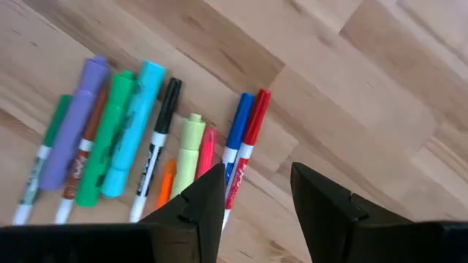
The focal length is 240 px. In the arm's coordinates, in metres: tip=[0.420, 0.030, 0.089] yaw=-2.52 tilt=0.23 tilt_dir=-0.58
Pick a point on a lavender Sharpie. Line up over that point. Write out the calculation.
Lavender Sharpie: pixel (95, 73)
Where the gripper would land: (258, 137)
Gap right in the image ≈ -0.133 m
Gap up in the image ≈ 0.052 m
Image right, in the arm's axes = (cos(yaw), sin(yaw)) = (cos(-2.52), sin(-2.52)) = (-0.813, -0.582)
Image up, in the arm's axes = (-sin(yaw), cos(yaw)) = (0.582, -0.813)
Move = gap right × image right + gap up × image up = -0.133 × (-0.813, -0.582) + 0.052 × (0.582, -0.813) = (0.138, 0.035) m
Goal = tip + move = (0.420, 0.030) + (0.138, 0.035) = (0.558, 0.065) m
Distance to move = √(0.138² + 0.035²) = 0.142 m
Lined up to begin with (within 0.02 m)? 0.142 ≥ 0.02, so no
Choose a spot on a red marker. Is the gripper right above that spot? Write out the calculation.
Red marker: pixel (262, 98)
Where the gripper would land: (258, 137)
Gap right in the image ≈ 0.002 m
Gap up in the image ≈ 0.033 m
Image right, in the arm's axes = (cos(yaw), sin(yaw)) = (cos(-2.52), sin(-2.52)) = (-0.813, -0.582)
Image up, in the arm's axes = (-sin(yaw), cos(yaw)) = (0.582, -0.813)
Move = gap right × image right + gap up × image up = 0.002 × (-0.813, -0.582) + 0.033 × (0.582, -0.813) = (0.018, -0.028) m
Goal = tip + move = (0.420, 0.030) + (0.018, -0.028) = (0.438, 0.002) m
Distance to move = √(0.018² + (-0.028)²) = 0.033 m
Lined up (within 0.02 m)? 0.033 ≥ 0.02, so no
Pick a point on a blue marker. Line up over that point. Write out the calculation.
Blue marker: pixel (150, 80)
Where the gripper would land: (258, 137)
Gap right in the image ≈ -0.088 m
Gap up in the image ≈ 0.047 m
Image right, in the arm's axes = (cos(yaw), sin(yaw)) = (cos(-2.52), sin(-2.52)) = (-0.813, -0.582)
Image up, in the arm's axes = (-sin(yaw), cos(yaw)) = (0.582, -0.813)
Move = gap right × image right + gap up × image up = -0.088 × (-0.813, -0.582) + 0.047 × (0.582, -0.813) = (0.099, 0.013) m
Goal = tip + move = (0.420, 0.030) + (0.099, 0.013) = (0.519, 0.043) m
Distance to move = √(0.099² + 0.013²) = 0.100 m
Lined up to begin with (within 0.02 m)? 0.100 ≥ 0.02, so no
